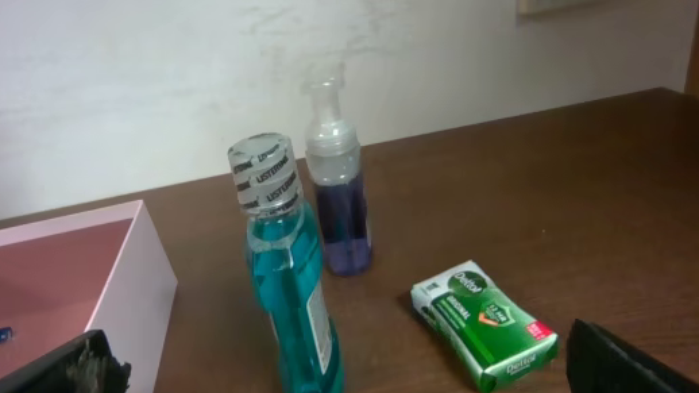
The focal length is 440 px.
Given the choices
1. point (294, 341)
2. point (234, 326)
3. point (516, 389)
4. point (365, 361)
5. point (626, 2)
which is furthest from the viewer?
point (626, 2)

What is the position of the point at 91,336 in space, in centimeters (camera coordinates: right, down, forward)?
(-5.3, 2.9, 8.7)

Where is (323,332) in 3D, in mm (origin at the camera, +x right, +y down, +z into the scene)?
(-15, 77, 248)

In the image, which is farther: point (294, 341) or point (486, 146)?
point (486, 146)

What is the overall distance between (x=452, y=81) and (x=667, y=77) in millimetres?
312

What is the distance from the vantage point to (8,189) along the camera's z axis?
589 millimetres

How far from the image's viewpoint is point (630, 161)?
0.499m

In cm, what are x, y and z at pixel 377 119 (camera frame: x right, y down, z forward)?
(3.7, -10.7, 61.4)

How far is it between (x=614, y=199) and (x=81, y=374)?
47.3 centimetres

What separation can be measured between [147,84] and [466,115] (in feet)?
1.424

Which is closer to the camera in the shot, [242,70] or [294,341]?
[294,341]

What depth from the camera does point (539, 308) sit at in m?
0.331

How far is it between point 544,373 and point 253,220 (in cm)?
20.8

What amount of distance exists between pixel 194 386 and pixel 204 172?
1.215 ft

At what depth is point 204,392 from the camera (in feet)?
0.983

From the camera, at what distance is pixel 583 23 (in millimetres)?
586

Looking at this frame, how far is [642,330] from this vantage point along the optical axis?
0.999 feet

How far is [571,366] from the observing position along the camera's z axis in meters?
0.093

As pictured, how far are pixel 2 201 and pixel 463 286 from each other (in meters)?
0.649

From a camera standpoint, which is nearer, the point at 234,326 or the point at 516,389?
the point at 516,389

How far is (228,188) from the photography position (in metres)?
0.576

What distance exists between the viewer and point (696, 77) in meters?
0.624

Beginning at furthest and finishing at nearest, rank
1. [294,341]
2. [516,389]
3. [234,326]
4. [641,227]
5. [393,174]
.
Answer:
[393,174] > [641,227] > [234,326] > [516,389] > [294,341]
